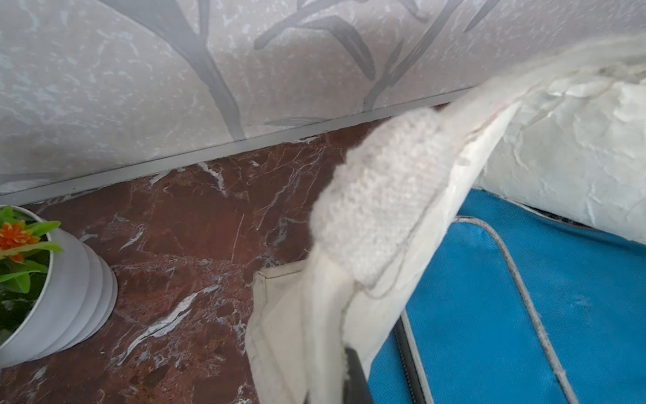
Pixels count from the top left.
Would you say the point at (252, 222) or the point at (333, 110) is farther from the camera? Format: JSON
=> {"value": "point at (333, 110)"}
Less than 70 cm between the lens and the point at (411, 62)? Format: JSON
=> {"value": true}
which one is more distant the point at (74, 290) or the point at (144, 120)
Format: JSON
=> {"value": "point at (144, 120)"}
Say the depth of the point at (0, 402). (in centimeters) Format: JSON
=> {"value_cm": 32.8}
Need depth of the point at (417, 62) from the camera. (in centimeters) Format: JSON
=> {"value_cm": 41.5}
